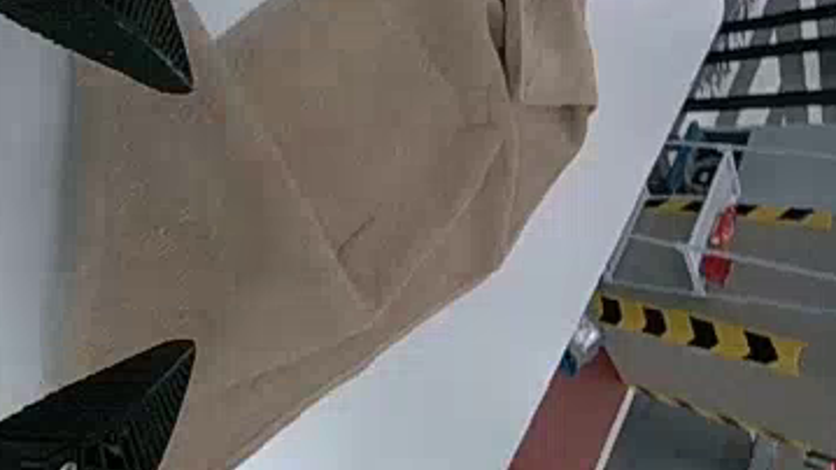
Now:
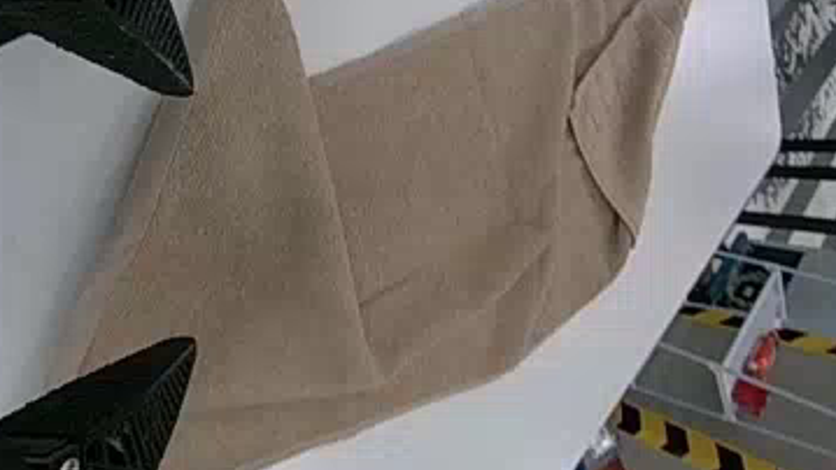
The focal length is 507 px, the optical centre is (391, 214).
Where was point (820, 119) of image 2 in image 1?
[754, 2]
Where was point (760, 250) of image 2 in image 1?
[711, 135]
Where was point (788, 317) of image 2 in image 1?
[742, 193]
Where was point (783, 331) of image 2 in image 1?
[739, 206]
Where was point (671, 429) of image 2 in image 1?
[649, 312]
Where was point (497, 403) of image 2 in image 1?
[498, 276]
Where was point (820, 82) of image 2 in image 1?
out of view
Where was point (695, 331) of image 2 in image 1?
[660, 221]
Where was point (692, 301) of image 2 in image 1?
[654, 193]
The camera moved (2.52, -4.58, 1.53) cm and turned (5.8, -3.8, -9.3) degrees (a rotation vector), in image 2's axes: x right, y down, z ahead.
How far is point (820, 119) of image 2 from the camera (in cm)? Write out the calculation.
Same point in image 1: (754, 2)
Lens distortion: small
Corrected for the turn = (754, 2) rotated by (-5.8, 3.8, 9.3) degrees = (821, 115)
Parallax in y = 115 − 119 = -4 px, too small to triangulate
Estimated depth ≈ 351.9 cm
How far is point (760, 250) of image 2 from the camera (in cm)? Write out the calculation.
Same point in image 1: (711, 135)
Lens distortion: small
Corrected for the turn = (711, 135) rotated by (-5.8, 3.8, 9.3) degrees = (763, 242)
Parallax in y = 242 − 250 = -8 px, too small to triangulate
Estimated depth ≈ 247.4 cm
